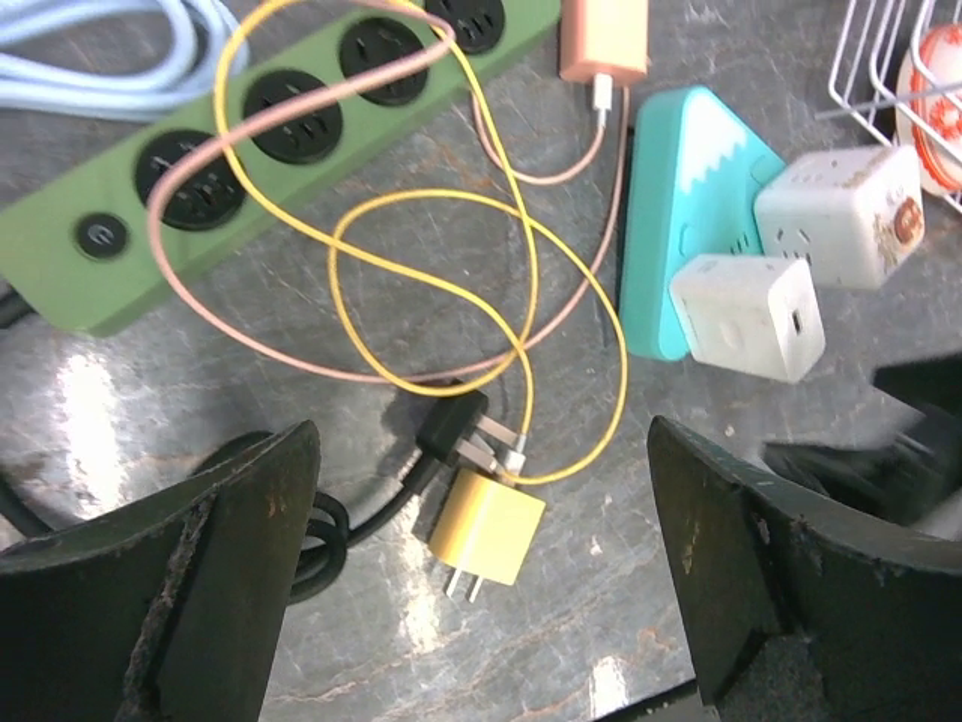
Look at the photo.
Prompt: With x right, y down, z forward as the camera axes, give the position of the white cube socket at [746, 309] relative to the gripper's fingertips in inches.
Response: 4.6, -1.7, 4.5

